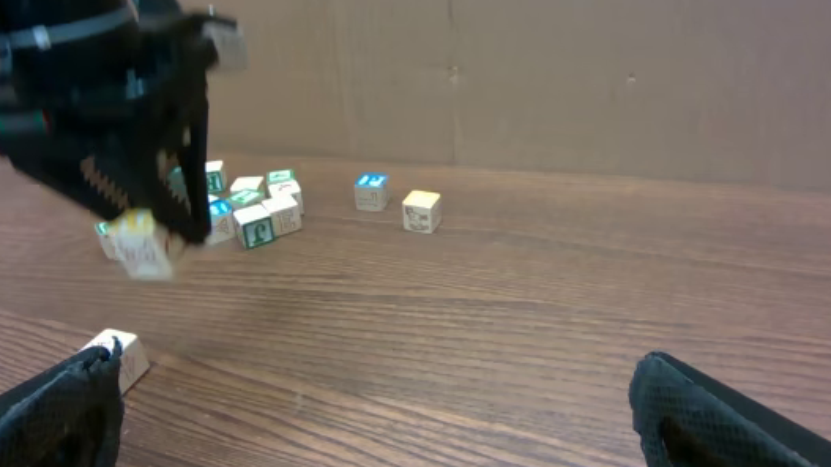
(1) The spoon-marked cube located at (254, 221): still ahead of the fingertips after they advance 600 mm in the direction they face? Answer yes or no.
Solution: No.
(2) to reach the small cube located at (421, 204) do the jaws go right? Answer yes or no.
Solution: Yes.
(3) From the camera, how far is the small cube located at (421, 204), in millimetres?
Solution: 492
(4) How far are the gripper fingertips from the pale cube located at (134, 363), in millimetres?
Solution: 317
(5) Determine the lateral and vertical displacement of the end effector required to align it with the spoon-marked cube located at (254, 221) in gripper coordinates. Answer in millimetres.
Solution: 131 to the left / 163 down
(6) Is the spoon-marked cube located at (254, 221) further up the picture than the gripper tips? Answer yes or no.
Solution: Yes.
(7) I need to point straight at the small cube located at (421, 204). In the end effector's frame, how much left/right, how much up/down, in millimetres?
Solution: 30 to the right / 146 down
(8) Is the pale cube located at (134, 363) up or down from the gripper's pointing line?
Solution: down
